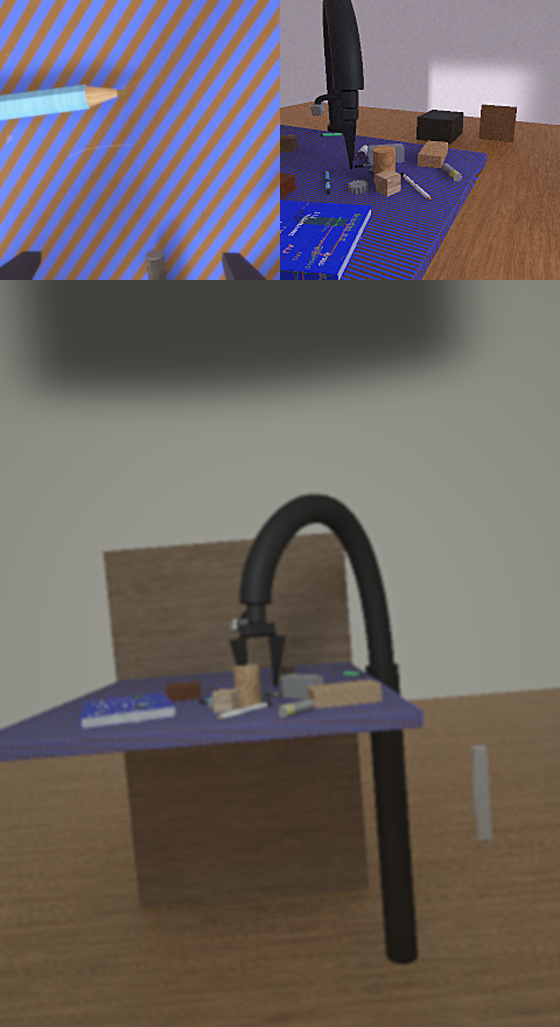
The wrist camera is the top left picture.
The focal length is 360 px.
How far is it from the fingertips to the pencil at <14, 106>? 2.9 inches
